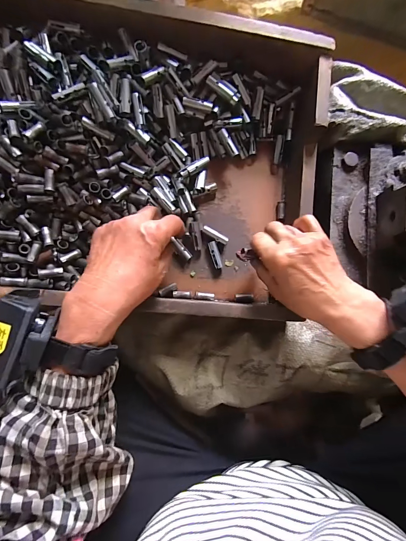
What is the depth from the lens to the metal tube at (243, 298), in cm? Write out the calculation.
Opposite edges: (234, 298), (254, 299)
True size parallel to the image plane ≈ 2.8 cm
Apparent size = √((254 - 234)² + (299 - 298)²) = 20 px
Focal length ≈ 290 px
Depth = focal length · true size / apparent size = 290 · 2.8 / 20 = 40.6 cm
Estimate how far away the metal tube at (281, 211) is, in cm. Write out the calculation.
Opposite edges: (280, 201), (280, 220)
True size parallel to the image plane ≈ 2.6 cm
Apparent size = 220 - 201 = 19 px
Depth = focal length · true size / apparent size = 290 · 2.6 / 19 = 39.7 cm
